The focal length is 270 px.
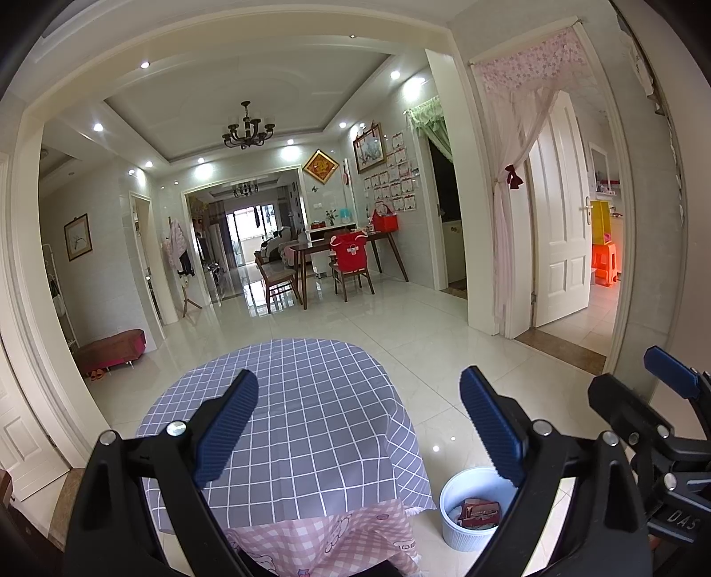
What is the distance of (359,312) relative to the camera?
9.045 feet

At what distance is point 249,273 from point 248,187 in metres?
1.67

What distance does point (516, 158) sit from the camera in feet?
4.14

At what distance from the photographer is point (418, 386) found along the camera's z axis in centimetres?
147.1

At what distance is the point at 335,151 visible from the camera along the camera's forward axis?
4.30 metres

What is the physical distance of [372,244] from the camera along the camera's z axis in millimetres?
3990

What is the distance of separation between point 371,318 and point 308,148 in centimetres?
332.2

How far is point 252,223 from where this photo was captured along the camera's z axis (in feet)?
15.88

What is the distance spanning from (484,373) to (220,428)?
1.63m

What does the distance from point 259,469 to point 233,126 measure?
3046 mm

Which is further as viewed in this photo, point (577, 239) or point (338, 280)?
point (338, 280)

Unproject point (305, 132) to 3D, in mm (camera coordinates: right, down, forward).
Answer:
(-837, -2569, 3681)

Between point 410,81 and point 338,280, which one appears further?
point 338,280

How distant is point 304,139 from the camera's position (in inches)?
151.72

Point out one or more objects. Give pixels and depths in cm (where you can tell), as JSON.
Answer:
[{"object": "low red bench", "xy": [111, 350]}, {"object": "white door", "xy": [560, 221], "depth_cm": 155.9}, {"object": "round table", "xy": [305, 426], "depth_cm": 37.6}, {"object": "white ribbed trash bin", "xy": [470, 515], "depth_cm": 60.8}]

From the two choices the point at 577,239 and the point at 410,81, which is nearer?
the point at 577,239

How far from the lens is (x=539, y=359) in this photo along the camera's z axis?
4.639 ft

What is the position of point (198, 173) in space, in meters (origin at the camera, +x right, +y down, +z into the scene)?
(-2.591, -1.993, 3.553)
